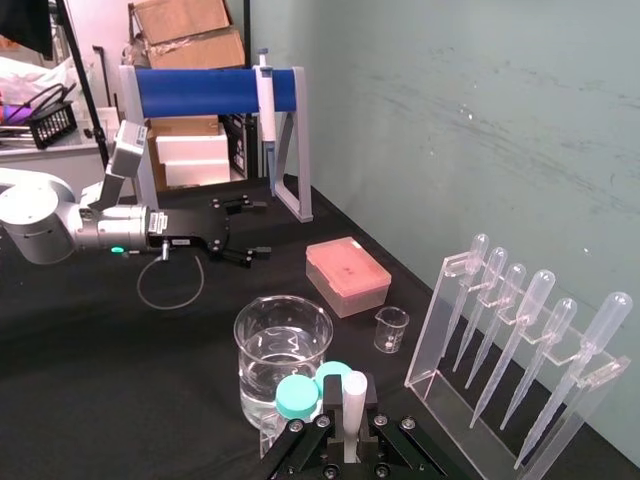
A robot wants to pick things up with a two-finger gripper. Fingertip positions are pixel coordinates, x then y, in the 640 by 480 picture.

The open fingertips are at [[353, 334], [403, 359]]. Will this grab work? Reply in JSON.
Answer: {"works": false, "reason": "slips"}

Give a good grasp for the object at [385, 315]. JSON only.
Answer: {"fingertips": [[366, 326], [412, 339]]}

